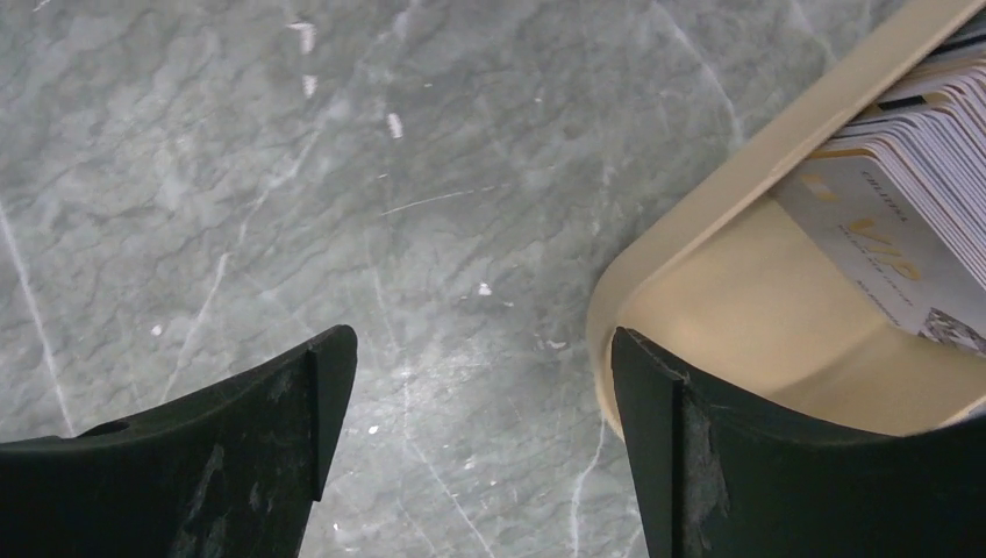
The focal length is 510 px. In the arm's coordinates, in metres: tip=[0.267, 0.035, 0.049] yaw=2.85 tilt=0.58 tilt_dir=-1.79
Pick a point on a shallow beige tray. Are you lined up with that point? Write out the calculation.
Shallow beige tray: at (723, 285)
Where the gripper would land: (493, 291)
Offset right in the image ≈ 0.085 m
Offset up in the image ≈ 0.005 m
Image right, in the arm's axes = (cos(yaw), sin(yaw)) = (cos(2.85), sin(2.85)) = (-0.958, 0.287)
Image up, in the arm's axes = (-sin(yaw), cos(yaw)) = (-0.287, -0.958)
Move = offset right × image right + offset up × image up = 0.085 × (-0.958, 0.287) + 0.005 × (-0.287, -0.958) = (-0.083, 0.020) m
Target = tip + move = (0.267, 0.035) + (-0.083, 0.020) = (0.184, 0.055) m
Distance to move = √((-0.083)² + 0.020²) = 0.085 m
Lined up (within 0.02 m)? 0.085 ≥ 0.02, so no
